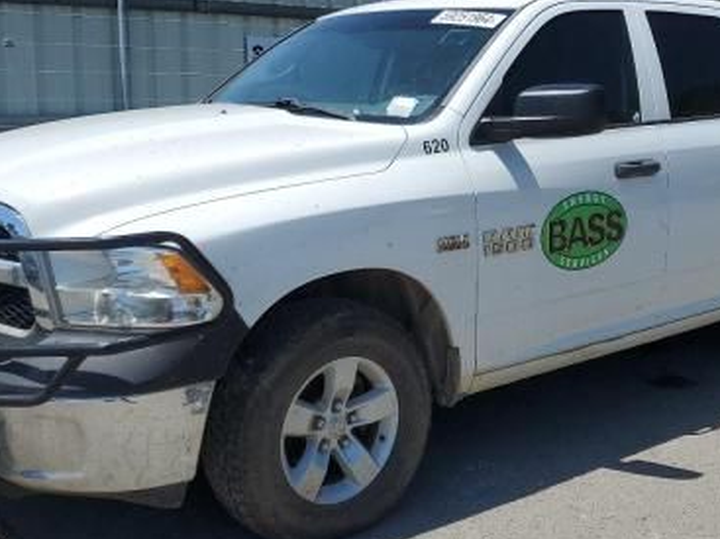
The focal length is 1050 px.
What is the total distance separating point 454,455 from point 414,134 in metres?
1.54

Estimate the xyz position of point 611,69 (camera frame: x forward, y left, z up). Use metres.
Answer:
(4.69, -1.14, 0.91)

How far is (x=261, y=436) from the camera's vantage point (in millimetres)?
3476

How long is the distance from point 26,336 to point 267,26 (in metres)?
7.42

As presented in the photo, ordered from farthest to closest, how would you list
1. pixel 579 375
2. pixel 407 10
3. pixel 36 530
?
pixel 579 375 > pixel 407 10 > pixel 36 530

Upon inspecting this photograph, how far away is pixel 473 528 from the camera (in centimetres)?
392

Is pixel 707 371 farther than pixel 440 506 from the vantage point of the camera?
Yes

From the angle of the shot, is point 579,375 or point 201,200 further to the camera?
point 579,375

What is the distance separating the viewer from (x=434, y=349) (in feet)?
13.4

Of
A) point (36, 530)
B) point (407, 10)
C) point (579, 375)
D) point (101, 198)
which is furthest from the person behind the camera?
point (579, 375)

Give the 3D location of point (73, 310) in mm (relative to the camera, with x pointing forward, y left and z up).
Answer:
(3249, 876, -125)

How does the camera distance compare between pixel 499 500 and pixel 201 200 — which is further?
pixel 499 500

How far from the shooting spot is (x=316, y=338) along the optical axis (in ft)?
11.7

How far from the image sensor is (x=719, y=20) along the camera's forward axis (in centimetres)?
528

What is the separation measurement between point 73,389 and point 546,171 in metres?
2.03

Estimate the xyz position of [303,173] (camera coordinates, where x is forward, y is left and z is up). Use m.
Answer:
(3.63, 0.20, 0.33)

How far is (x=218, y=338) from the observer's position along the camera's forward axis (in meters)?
3.30

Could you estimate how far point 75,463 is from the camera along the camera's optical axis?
3298 millimetres

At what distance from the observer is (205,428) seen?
344 centimetres

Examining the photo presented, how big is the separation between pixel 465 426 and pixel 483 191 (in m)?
1.50

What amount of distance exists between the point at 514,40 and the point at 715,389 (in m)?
2.42

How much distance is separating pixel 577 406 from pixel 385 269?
6.45 ft

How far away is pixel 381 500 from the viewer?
3.88 meters
